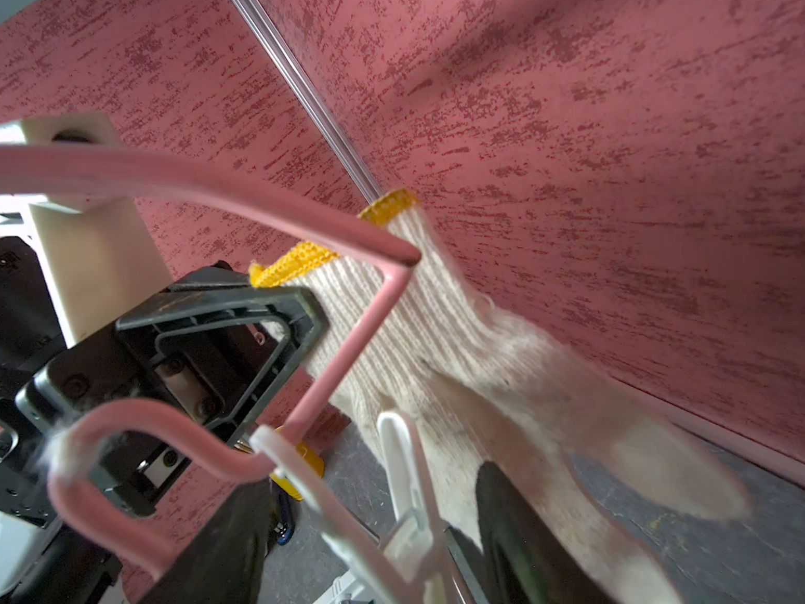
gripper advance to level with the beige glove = 21 mm
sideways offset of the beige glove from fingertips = right: 40 mm
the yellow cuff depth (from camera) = 110 mm
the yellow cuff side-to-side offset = left: 19 mm
